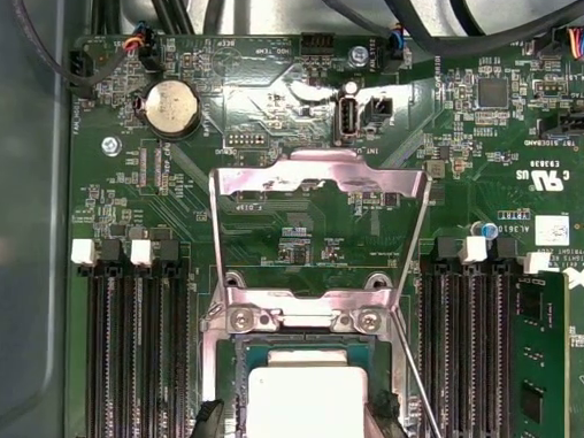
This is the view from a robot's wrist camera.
[request] What's the depth to the cpu at (307, 430) (mm)? Answer in a sentence.
[reply] The photo places the cpu at (307, 430) at a depth of 158 mm.
[request] Please tell me the depth of the load plate at (316, 192) as seen from the camera. [mm] Tell me briefly.
[reply] The load plate at (316, 192) sits 175 mm from the camera.
[request] Of the two, the spot at (23, 32) and the spot at (112, 384), which is closest to the camera? Answer in a sentence.
[reply] When the spot at (23, 32) and the spot at (112, 384) are compared by distance to the camera, the closer is the spot at (23, 32).
[request] i need the depth for the spot at (283, 202)
[mm] Answer in a sentence.
[reply] The spot at (283, 202) appears at a camera distance of 174 mm.
[request] How far is the cpu at (307, 430) from the load plate at (316, 192) (mm)? Answer in a sentence.
[reply] In the real scene, the cpu at (307, 430) and the load plate at (316, 192) are separated by 86 mm, point to point.
[request] Can you tell if the spot at (428, 383) is more than 400 mm away from the camera?
[reply] No
[request] distance from the spot at (23, 32) to the spot at (428, 383) (mm)? Answer in a sentence.
[reply] The 3D distance between the spot at (23, 32) and the spot at (428, 383) comes to 186 mm.
[request] What's the camera depth reading for the spot at (128, 373) (mm)? Answer in a sentence.
[reply] The camera's distance to the spot at (128, 373) comes out to 165 mm.
